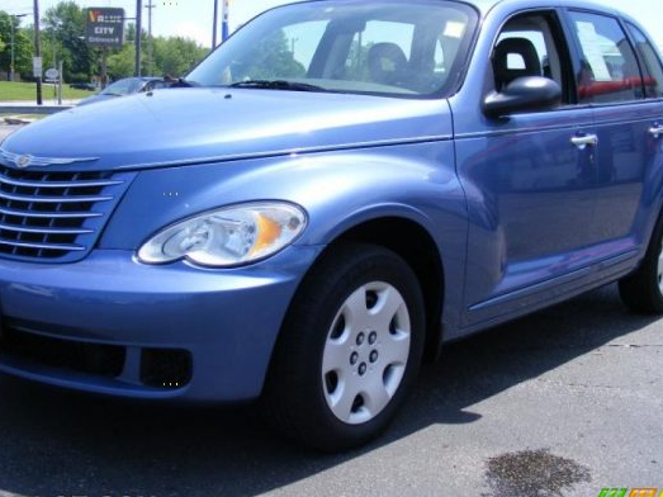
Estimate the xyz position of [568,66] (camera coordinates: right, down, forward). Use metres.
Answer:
(1.20, -0.92, 4.28)

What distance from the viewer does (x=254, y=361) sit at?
2.72 meters

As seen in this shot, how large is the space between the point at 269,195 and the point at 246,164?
0.16 meters

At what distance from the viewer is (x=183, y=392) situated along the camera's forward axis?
268 centimetres

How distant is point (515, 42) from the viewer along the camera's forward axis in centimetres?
399

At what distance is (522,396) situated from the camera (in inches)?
152

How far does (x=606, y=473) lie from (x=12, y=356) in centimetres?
216

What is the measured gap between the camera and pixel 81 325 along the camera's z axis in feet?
8.64

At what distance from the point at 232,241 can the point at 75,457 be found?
1.01 m

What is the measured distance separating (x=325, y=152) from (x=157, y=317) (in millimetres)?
885

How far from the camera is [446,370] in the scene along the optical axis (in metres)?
4.18

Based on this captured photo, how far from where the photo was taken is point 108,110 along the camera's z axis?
133 inches

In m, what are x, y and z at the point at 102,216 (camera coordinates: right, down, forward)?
(-0.75, -0.11, 2.75)

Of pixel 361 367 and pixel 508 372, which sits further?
pixel 508 372

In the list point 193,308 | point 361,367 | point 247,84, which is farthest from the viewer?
point 247,84

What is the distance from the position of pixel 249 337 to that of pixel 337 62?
1.72m

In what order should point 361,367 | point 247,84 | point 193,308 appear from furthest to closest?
point 247,84 > point 361,367 > point 193,308

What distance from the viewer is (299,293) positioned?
284cm

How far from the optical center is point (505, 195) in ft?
12.0

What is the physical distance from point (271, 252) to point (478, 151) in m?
1.23

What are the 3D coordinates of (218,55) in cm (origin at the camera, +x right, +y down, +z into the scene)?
(-60, -102, 444)

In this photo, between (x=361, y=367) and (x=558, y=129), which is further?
(x=558, y=129)

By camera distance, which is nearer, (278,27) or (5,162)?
(5,162)
